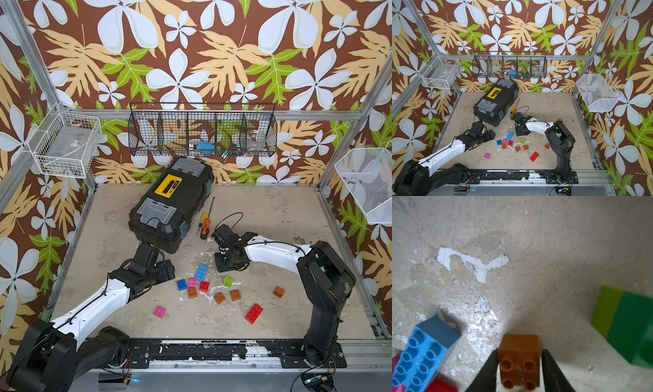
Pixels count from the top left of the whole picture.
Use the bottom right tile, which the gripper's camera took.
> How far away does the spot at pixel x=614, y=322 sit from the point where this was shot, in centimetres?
6.9 centimetres
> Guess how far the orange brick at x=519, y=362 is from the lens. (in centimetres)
8.3 centimetres
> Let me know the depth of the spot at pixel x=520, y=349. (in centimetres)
8.2 centimetres
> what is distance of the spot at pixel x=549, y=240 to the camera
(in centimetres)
8.2 centimetres
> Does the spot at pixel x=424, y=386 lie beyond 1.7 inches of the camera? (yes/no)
yes
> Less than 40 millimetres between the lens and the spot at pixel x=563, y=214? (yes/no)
no
